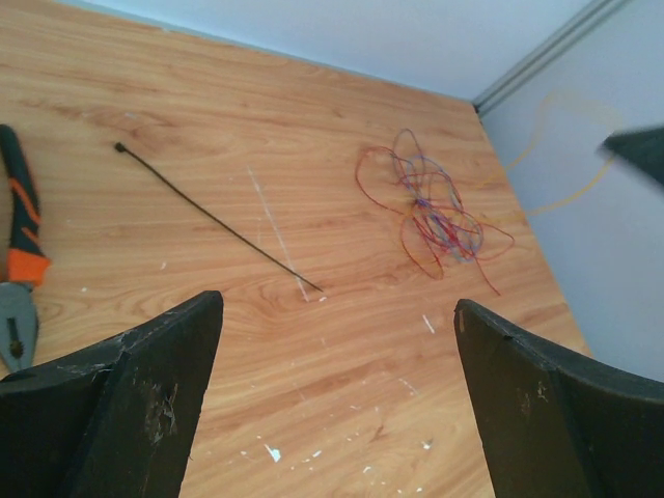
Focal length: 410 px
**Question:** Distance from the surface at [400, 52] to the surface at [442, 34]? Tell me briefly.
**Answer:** Straight line: 73mm.

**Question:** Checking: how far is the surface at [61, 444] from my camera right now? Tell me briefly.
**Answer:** 65mm or so.

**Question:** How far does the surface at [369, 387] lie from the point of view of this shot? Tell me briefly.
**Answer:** About 428mm from the camera.

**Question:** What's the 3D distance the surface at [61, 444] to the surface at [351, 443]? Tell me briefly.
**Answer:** Around 365mm.

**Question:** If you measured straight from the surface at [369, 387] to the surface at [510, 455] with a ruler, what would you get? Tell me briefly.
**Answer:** It comes to 343mm.

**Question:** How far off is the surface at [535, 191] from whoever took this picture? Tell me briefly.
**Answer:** 840mm from the camera.

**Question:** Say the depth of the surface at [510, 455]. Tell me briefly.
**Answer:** I'd say 98mm.

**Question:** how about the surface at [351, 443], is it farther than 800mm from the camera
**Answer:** no

